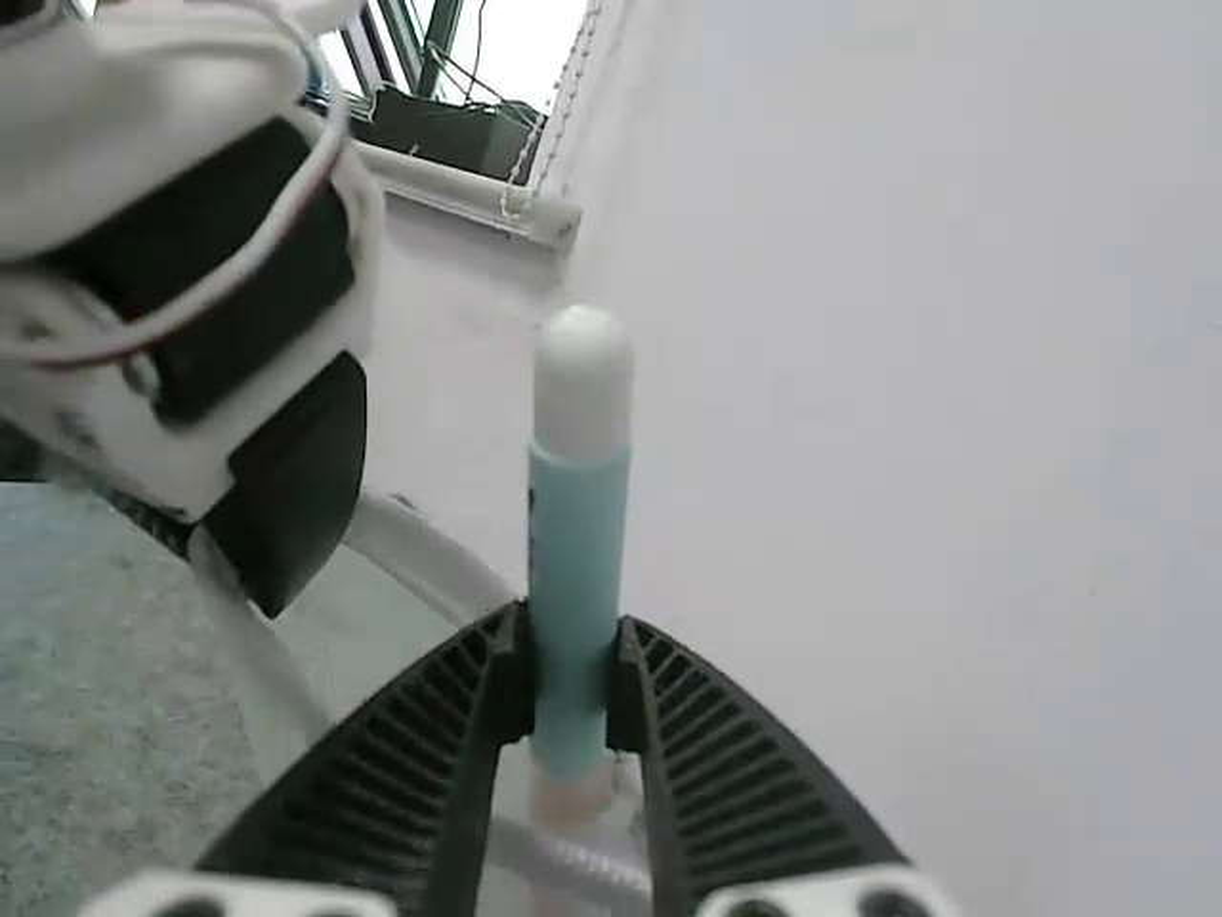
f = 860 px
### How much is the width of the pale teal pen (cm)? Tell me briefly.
roughly 1.2 cm

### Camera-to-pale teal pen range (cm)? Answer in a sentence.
That's 10.5 cm.

